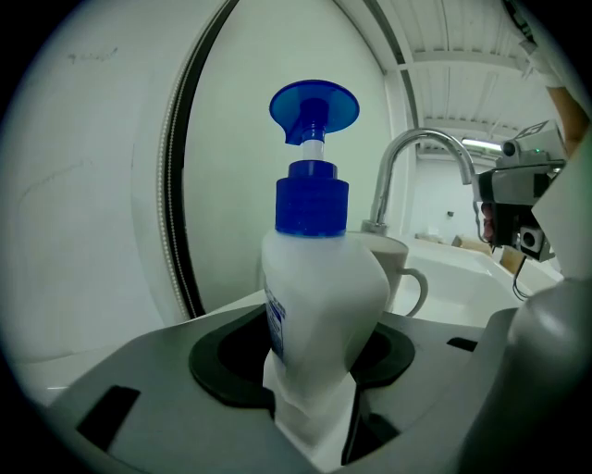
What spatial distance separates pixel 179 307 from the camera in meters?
0.17

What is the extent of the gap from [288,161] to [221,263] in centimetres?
24.7

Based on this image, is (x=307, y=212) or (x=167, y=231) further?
(x=167, y=231)

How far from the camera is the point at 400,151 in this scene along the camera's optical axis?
16.4 centimetres

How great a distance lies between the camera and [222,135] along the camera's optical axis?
0.18m

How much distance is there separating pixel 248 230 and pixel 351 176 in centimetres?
41.2

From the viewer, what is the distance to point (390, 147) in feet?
0.55

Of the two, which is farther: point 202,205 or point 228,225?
point 228,225

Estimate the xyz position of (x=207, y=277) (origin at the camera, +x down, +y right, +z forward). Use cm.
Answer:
(6.9, -15.3, 20.9)

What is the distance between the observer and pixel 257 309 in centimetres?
7.2

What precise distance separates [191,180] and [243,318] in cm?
20.4

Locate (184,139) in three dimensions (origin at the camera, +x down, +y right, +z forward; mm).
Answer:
(-136, -158, 139)

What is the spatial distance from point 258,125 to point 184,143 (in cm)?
13.8

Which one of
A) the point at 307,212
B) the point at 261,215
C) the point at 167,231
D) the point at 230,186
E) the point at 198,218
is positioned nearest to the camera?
the point at 307,212

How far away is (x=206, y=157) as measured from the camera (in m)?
0.17

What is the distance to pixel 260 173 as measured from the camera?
24.5 cm

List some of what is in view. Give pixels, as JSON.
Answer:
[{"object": "pump bottle", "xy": [319, 297]}]

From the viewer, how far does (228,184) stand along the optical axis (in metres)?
0.21
